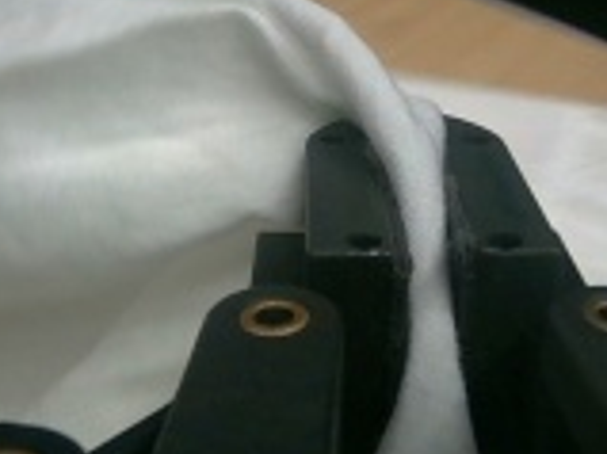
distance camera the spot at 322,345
Approx. 7.0 centimetres.
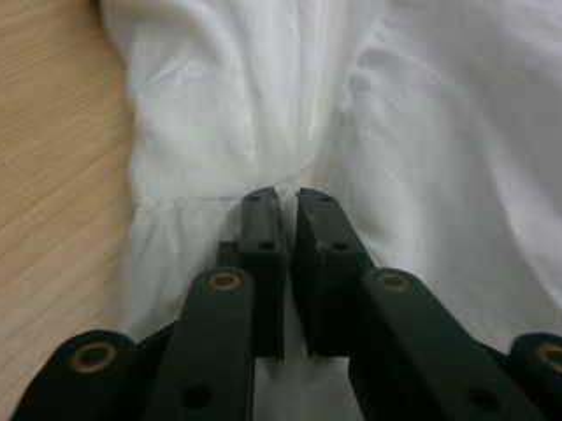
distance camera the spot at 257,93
Approx. 12.0 centimetres.
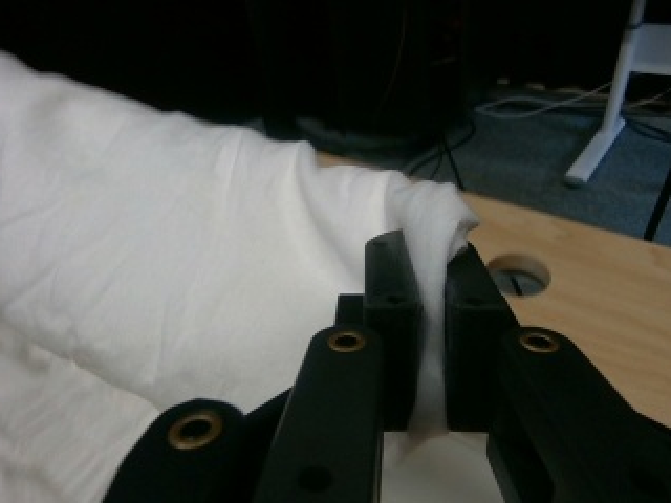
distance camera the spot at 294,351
Approx. 12.9 centimetres.
